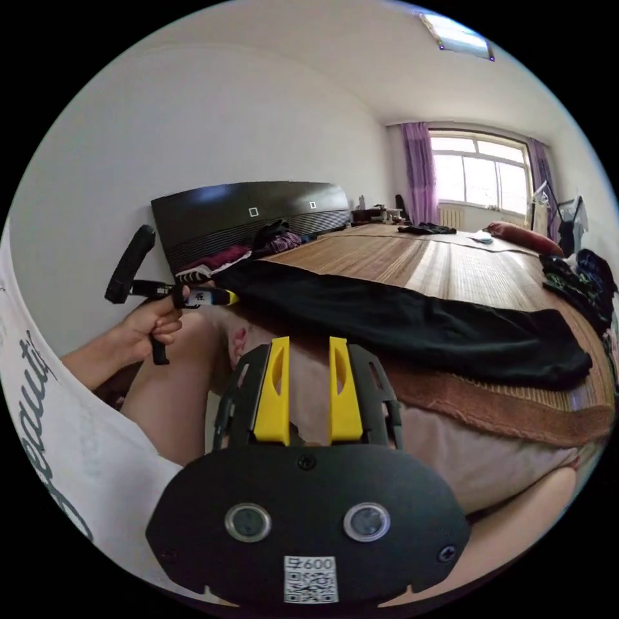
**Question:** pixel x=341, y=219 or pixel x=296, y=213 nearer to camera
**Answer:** Pixel x=296, y=213 is in front.

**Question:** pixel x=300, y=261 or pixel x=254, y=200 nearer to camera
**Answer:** Pixel x=300, y=261 is in front.

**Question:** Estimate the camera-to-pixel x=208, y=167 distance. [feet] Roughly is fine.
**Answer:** I'd estimate 4 feet.

